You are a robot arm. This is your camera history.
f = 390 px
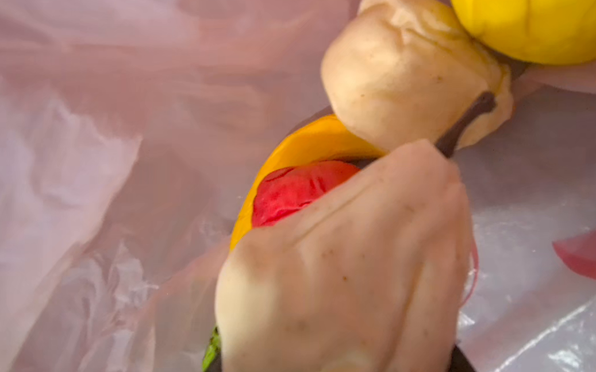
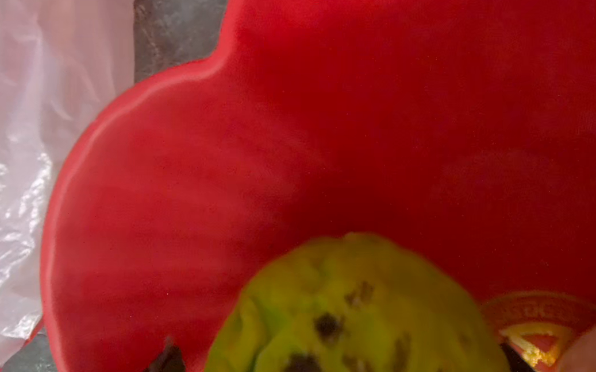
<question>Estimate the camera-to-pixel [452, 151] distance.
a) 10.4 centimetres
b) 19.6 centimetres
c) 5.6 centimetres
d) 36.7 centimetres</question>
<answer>a</answer>
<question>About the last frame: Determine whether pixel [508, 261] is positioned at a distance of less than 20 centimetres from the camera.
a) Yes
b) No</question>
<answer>a</answer>
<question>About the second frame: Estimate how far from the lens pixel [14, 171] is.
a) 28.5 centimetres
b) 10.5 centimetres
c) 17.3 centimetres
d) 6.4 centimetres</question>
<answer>b</answer>
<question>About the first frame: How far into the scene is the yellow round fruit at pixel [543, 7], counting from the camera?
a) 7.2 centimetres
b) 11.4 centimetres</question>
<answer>b</answer>
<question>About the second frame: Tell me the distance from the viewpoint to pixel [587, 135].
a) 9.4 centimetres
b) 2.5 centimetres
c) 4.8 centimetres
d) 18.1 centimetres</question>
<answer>a</answer>
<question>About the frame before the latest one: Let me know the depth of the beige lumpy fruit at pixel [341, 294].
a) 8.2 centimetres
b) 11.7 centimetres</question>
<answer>a</answer>
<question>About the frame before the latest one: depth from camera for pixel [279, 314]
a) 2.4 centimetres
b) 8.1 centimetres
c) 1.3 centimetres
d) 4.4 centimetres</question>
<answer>b</answer>
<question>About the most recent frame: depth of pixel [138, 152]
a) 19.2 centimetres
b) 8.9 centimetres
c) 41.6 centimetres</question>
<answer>b</answer>
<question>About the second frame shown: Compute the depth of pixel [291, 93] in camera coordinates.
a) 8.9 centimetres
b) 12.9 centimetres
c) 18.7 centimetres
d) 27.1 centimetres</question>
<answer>a</answer>
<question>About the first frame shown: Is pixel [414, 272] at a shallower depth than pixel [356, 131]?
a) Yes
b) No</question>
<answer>a</answer>
